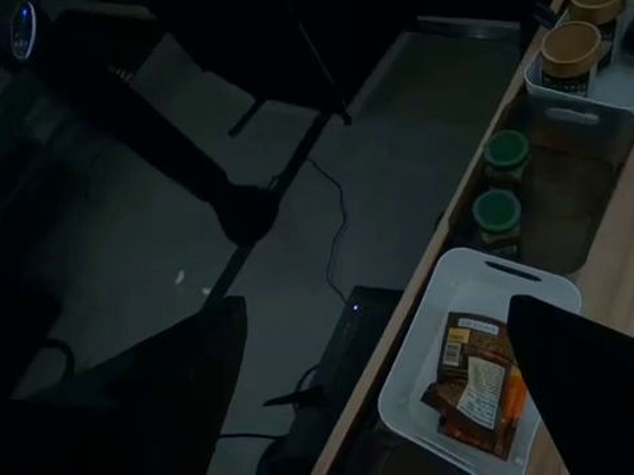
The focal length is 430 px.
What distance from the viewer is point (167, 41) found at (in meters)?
2.869

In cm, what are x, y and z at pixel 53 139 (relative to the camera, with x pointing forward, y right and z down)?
(246.9, -146.4, -54.8)

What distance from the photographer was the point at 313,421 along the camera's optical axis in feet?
2.881

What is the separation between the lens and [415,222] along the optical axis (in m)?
1.560

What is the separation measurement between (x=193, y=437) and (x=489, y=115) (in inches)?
68.91

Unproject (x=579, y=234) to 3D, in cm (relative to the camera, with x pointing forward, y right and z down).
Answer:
(46.8, 30.1, -0.4)

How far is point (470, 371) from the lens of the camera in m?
0.434

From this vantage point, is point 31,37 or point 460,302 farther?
point 31,37

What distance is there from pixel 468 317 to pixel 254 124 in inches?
74.36

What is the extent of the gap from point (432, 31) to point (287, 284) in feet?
4.267

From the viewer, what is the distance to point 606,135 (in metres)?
0.455

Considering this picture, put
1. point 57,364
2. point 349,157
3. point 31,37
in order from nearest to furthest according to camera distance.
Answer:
point 31,37, point 349,157, point 57,364

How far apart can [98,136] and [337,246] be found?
6.173ft

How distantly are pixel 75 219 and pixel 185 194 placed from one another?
2.464 feet

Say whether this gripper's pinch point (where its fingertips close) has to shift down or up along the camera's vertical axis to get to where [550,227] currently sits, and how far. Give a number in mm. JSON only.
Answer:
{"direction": "up", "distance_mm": 32}

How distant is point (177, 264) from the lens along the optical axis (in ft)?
6.525

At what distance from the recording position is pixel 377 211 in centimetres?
165.1

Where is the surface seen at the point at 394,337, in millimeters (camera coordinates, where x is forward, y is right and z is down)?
(499, 92, 118)

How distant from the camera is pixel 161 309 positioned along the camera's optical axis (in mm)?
1914

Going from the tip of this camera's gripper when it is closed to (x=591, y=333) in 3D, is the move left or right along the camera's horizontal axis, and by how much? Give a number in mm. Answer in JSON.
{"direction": "right", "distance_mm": 35}

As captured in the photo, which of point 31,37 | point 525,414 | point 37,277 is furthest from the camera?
point 37,277

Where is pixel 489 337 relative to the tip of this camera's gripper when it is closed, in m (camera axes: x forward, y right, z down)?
(0.331, 0.165, 0.085)

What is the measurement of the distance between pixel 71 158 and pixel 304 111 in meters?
1.471

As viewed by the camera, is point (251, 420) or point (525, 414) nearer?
point (525, 414)

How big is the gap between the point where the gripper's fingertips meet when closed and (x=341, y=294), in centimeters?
147.7

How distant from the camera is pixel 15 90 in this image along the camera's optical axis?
2102 millimetres

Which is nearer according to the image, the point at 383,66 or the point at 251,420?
the point at 251,420
